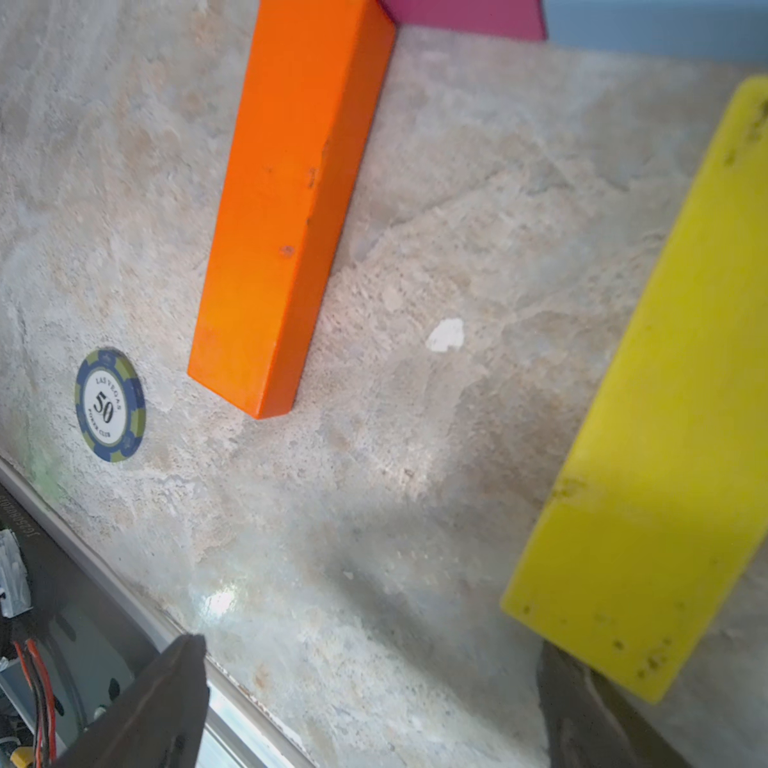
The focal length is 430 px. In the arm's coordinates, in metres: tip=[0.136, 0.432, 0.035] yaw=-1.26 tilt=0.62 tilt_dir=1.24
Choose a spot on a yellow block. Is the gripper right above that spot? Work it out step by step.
Yellow block: at (756, 373)
Where the gripper would land: (409, 606)
Gap right in the image ≈ 0.062 m
Gap up in the image ≈ 0.058 m
Image right, in the arm's axes = (cos(yaw), sin(yaw)) = (cos(-1.26), sin(-1.26)) = (0.306, -0.952)
Image up, in the arm's axes = (-sin(yaw), cos(yaw)) = (0.952, 0.306)
Move = gap right × image right + gap up × image up = 0.062 × (0.306, -0.952) + 0.058 × (0.952, 0.306) = (0.074, -0.041) m
New position = tip + move = (0.136, 0.432) + (0.074, -0.041) = (0.210, 0.391) m
Distance to move = √(0.074² + (-0.041)²) = 0.085 m
Lined up (within 0.02 m)? 0.085 ≥ 0.02, so no
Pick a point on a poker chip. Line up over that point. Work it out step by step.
Poker chip: at (110, 405)
Where the gripper would land: (409, 606)
Gap right in the image ≈ -0.121 m
Gap up in the image ≈ 0.043 m
Image right, in the arm's axes = (cos(yaw), sin(yaw)) = (cos(-1.26), sin(-1.26)) = (0.306, -0.952)
Image up, in the arm's axes = (-sin(yaw), cos(yaw)) = (0.952, 0.306)
Move = gap right × image right + gap up × image up = -0.121 × (0.306, -0.952) + 0.043 × (0.952, 0.306) = (0.004, 0.128) m
New position = tip + move = (0.136, 0.432) + (0.004, 0.128) = (0.140, 0.560) m
Distance to move = √(0.004² + 0.128²) = 0.128 m
Lined up before moving (within 0.02 m)? 0.128 ≥ 0.02, so no
